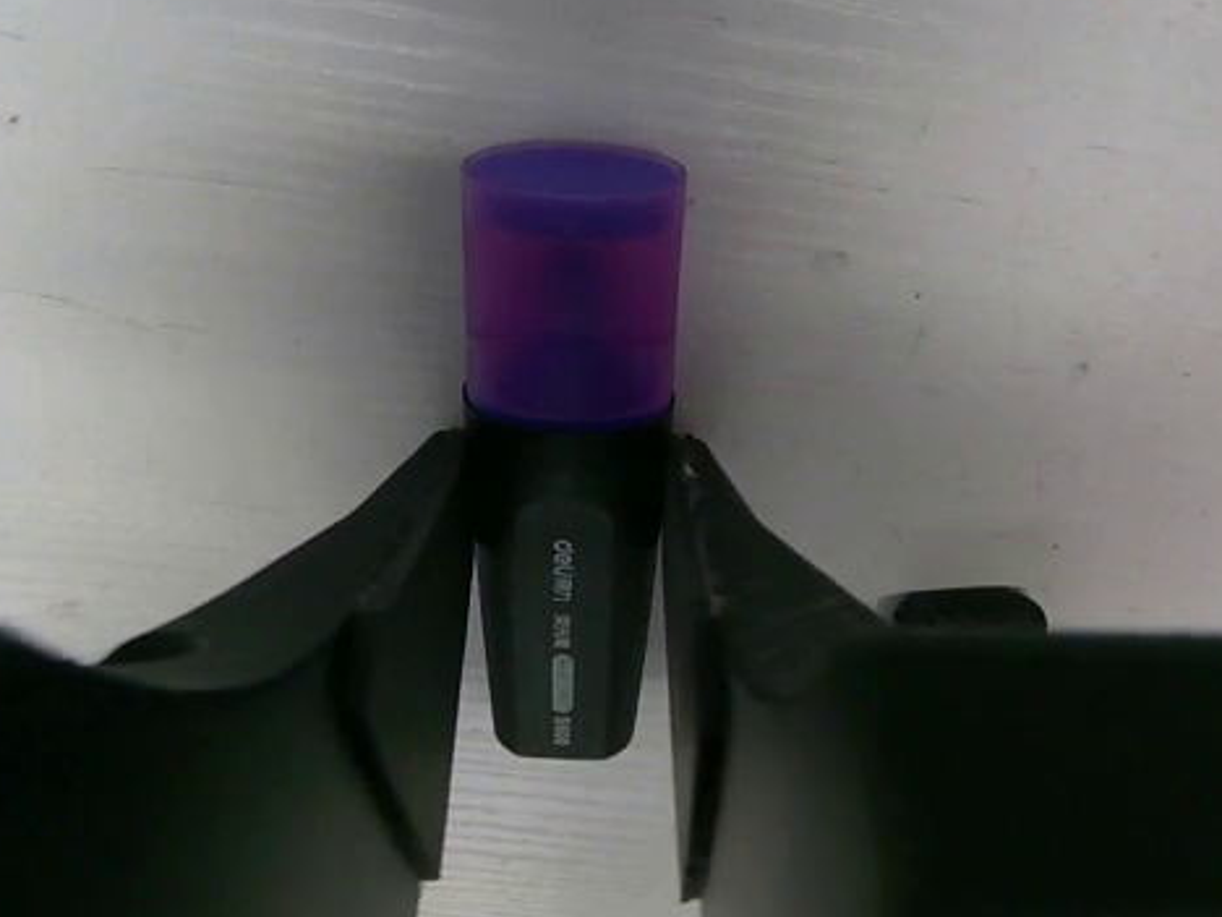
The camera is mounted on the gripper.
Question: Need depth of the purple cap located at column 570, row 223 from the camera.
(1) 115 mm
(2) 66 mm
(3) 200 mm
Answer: 1

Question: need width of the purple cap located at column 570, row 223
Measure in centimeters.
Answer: 2.6 cm

